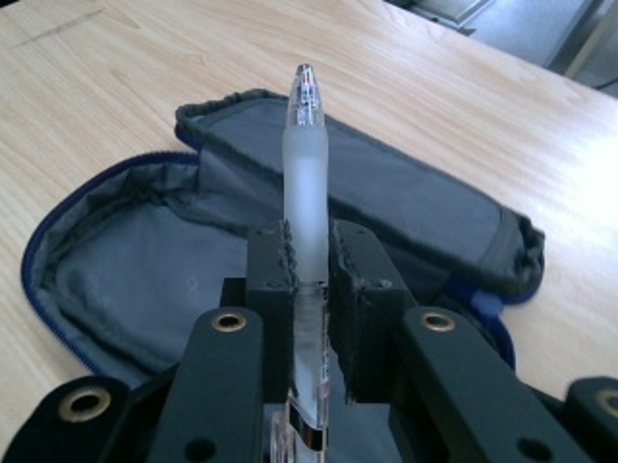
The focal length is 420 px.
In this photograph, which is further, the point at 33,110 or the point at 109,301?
the point at 33,110

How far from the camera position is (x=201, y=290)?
21.8 cm

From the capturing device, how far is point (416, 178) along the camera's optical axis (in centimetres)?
25.2

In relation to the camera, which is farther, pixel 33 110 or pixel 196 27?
pixel 196 27

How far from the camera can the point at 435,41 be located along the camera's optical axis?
382mm

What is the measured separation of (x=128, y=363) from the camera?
18.1 centimetres

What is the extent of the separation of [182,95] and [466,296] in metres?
0.250

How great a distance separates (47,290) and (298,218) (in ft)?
0.491

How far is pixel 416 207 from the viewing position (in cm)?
22.6

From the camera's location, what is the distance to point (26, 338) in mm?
205

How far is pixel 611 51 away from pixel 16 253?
5.695ft

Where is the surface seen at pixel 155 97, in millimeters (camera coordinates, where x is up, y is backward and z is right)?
(105, -317, -120)

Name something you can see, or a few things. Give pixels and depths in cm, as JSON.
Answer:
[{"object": "case", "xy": [155, 251], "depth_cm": 22.6}, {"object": "pen", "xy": [306, 164], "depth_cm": 10.4}]

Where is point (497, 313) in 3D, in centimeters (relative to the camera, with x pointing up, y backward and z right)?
(-3.6, -19.1, 8.2)

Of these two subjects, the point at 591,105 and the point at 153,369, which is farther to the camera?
the point at 591,105

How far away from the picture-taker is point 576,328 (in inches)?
9.15

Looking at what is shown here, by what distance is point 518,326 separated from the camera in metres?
0.231

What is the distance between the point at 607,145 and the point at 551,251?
0.116 m
